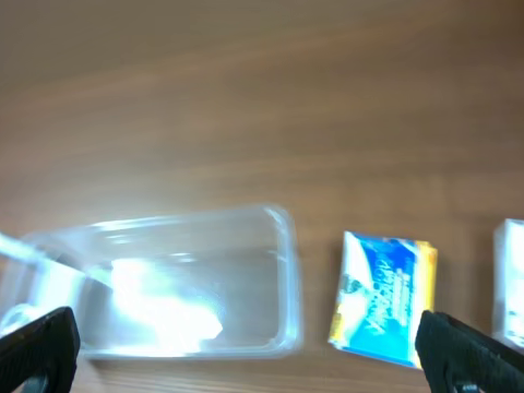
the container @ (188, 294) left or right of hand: Left
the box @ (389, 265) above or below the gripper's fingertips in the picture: Above
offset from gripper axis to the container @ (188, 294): Left 8 cm, down 21 cm
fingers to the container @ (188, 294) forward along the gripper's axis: 27 cm
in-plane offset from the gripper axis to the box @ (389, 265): Right 13 cm, down 14 cm
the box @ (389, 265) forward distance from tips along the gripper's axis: 22 cm
